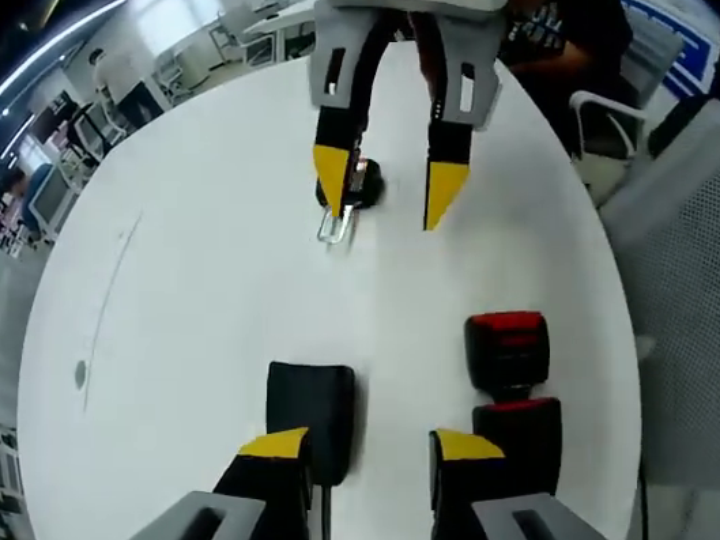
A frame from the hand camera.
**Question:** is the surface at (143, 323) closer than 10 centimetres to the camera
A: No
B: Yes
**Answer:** A

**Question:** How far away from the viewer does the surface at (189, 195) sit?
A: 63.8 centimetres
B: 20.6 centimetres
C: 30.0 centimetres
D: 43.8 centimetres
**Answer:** C

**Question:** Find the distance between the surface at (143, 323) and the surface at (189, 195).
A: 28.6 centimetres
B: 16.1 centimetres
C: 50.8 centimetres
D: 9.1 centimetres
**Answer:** B

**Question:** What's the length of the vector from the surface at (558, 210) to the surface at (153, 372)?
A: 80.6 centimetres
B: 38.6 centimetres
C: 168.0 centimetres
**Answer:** B

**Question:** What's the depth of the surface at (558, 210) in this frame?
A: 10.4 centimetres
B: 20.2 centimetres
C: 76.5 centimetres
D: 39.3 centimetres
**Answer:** B

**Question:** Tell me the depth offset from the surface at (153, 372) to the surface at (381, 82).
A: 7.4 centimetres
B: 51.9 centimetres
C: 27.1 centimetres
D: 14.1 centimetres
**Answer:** D

